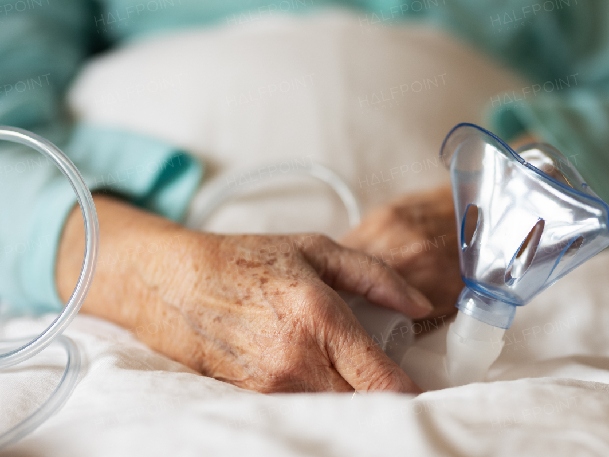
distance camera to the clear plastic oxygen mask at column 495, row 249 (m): 0.308
